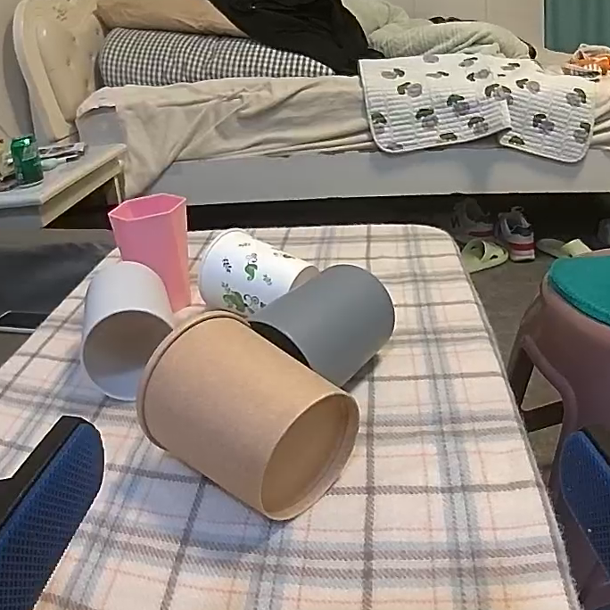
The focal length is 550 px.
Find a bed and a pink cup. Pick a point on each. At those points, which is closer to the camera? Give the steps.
Bed: at (378, 120), depth ≈ 146.7 cm
Pink cup: at (152, 236), depth ≈ 43.3 cm
Compare the depths: 43.3 < 146.7
Closer: pink cup
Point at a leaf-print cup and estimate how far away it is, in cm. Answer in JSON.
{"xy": [251, 271], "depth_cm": 42.1}
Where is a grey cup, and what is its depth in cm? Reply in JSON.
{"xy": [334, 322], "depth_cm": 33.4}
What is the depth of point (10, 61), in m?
1.376
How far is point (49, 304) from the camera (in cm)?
86.9
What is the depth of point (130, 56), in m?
1.638
